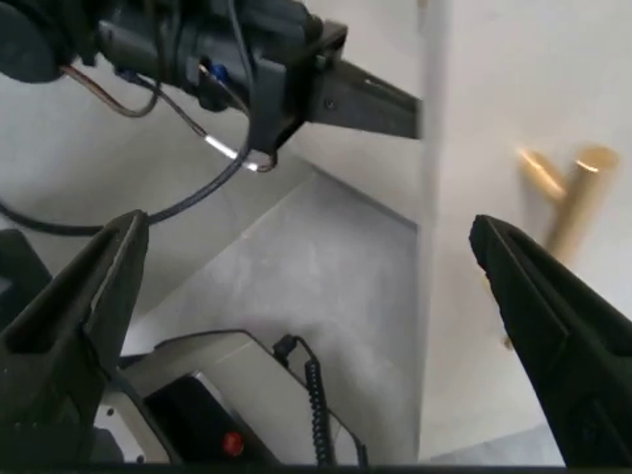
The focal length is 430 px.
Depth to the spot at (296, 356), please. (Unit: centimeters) 87.7
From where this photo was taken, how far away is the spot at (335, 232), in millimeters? 1058
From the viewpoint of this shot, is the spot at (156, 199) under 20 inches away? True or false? False.
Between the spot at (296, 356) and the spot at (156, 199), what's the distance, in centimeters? 43.2
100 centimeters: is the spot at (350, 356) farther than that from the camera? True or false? False.
